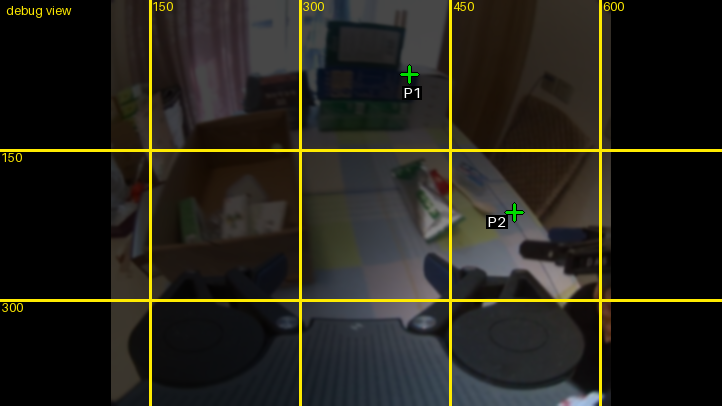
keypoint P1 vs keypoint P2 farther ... keypoint P1
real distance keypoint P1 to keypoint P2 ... 448 mm
